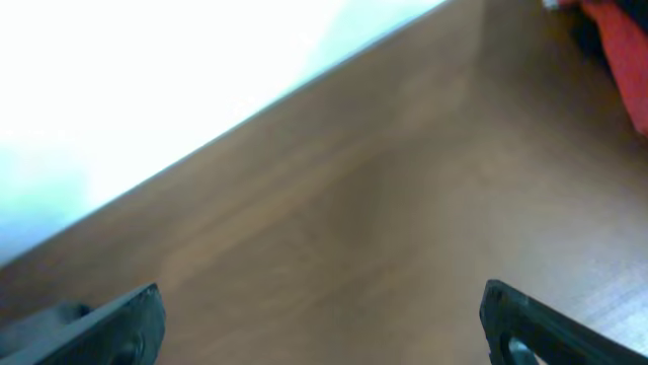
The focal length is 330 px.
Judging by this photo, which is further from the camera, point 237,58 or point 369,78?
point 369,78

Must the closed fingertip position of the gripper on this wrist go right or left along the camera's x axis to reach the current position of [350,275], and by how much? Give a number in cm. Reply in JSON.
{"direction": "right", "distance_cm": 2.8}

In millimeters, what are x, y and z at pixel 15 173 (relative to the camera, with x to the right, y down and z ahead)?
(-316, -9, 332)

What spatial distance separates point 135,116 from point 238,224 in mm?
164

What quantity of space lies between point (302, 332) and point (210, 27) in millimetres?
319

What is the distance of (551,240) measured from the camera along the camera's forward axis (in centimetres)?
33.0

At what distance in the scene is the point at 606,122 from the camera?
1.208ft

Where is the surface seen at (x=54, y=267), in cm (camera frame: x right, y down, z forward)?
(-33.9, 10.5, 40.7)

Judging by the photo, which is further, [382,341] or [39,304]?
[39,304]

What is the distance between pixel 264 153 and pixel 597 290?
0.381 meters

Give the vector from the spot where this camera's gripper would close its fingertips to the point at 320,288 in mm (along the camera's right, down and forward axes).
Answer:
(-4, 78, 253)

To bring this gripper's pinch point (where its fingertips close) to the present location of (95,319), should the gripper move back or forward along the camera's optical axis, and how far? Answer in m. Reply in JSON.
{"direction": "back", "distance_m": 0.025}

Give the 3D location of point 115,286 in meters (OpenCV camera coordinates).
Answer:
(-0.248, 0.122, 0.385)

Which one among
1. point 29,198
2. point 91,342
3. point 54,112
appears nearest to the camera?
point 91,342

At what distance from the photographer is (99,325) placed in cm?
6.9

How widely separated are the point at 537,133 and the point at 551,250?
0.446 feet

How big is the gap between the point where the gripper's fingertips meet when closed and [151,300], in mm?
47

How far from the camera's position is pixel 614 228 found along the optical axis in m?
0.325

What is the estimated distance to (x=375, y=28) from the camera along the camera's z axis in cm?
45.2

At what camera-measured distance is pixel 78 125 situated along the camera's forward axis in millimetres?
329

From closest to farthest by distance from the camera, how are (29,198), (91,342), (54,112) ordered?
(91,342) → (54,112) → (29,198)

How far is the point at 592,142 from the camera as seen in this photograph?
0.362 metres

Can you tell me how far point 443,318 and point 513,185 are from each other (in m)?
0.163

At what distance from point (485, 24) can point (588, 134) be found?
198 mm

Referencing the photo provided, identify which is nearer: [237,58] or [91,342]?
[91,342]

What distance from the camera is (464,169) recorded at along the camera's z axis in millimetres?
373

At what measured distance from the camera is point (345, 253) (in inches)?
14.08
